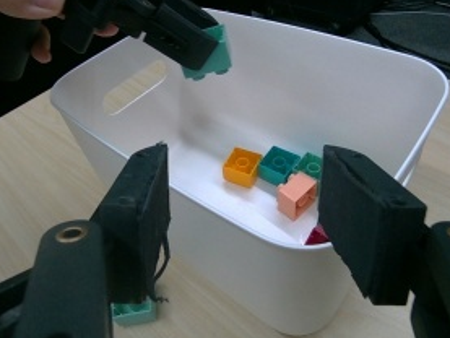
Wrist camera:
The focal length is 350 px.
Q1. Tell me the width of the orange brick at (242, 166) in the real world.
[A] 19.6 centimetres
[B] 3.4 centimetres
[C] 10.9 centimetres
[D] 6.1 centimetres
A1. B

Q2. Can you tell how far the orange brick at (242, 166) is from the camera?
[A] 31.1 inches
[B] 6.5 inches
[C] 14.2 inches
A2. C

